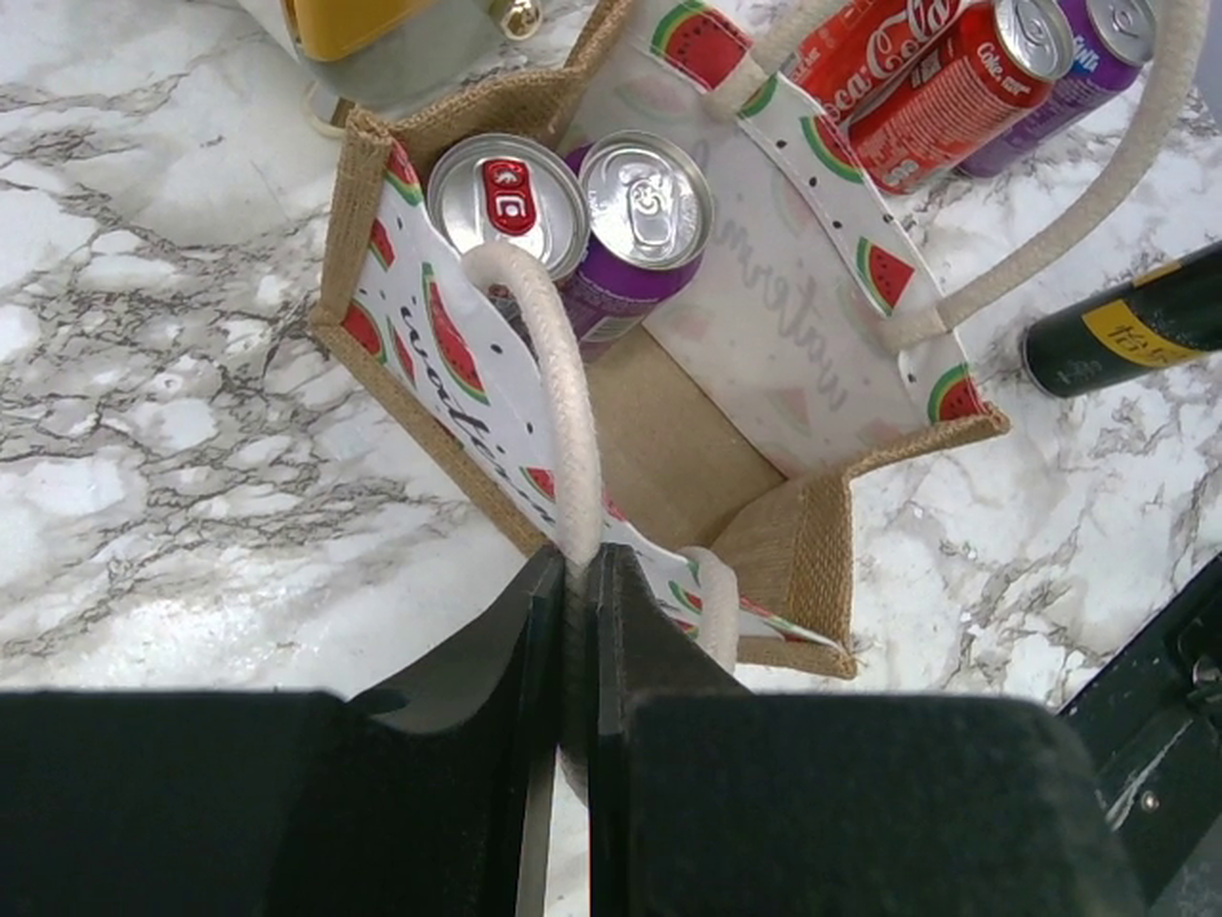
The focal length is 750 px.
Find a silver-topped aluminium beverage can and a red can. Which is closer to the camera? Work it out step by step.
Silver-topped aluminium beverage can: pixel (499, 186), depth: about 22.9 cm
Red can: pixel (995, 65), depth: about 37.0 cm
Compare the depths: 22.9 < 37.0
Answer: silver-topped aluminium beverage can
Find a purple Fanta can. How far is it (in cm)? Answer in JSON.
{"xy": [1114, 29], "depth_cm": 40.3}
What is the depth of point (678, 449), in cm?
38.5
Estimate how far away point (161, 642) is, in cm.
29.1
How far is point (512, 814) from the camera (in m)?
0.057
